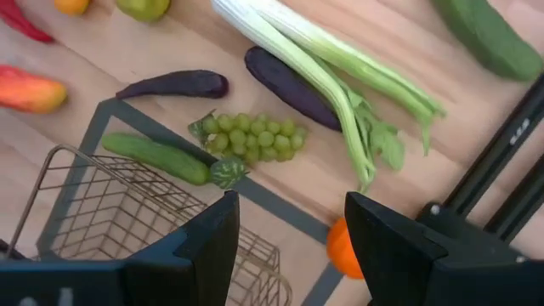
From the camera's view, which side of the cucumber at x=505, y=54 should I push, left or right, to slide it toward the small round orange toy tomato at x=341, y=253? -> right
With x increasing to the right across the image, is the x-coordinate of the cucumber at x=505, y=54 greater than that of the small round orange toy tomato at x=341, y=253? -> yes
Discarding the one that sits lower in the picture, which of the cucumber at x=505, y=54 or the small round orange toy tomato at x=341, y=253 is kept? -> the cucumber
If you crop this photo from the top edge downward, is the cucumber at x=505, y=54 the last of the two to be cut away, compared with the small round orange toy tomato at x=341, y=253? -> no
